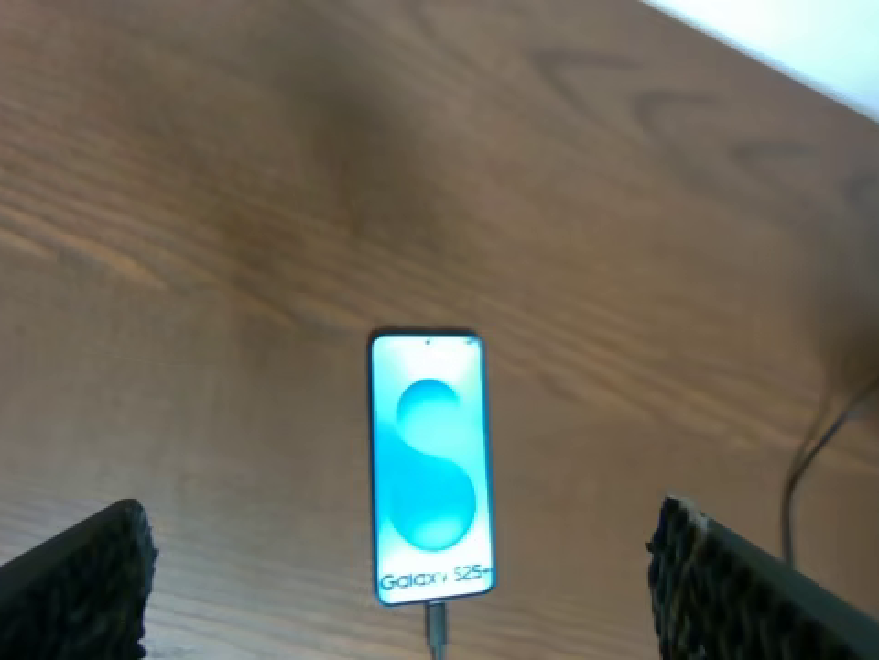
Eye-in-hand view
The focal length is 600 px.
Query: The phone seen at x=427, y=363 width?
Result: ~7.4 centimeters.
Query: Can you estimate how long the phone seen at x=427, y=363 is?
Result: ~15.8 centimeters.
